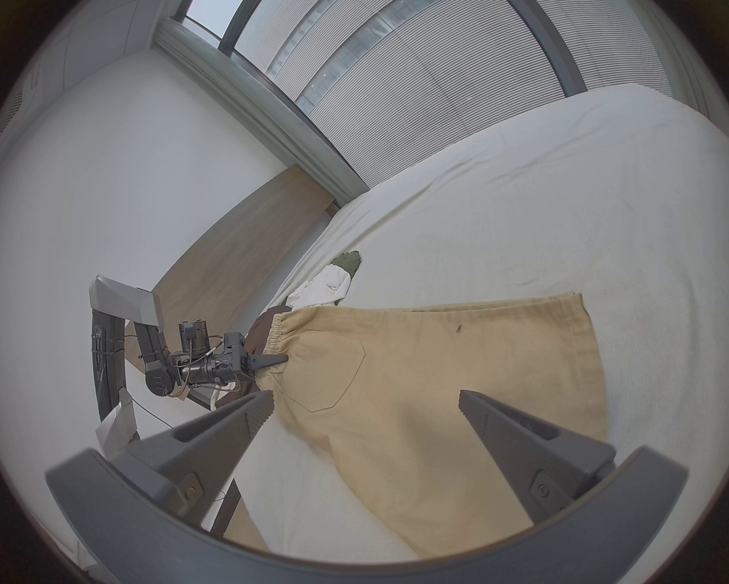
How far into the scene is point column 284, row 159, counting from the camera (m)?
1.19 m

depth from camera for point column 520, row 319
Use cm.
18 cm

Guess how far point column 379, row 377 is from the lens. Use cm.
24 cm

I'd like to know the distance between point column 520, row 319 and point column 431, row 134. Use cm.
119 cm

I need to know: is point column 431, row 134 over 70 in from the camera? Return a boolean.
False

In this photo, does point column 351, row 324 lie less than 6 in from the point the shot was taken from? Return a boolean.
False

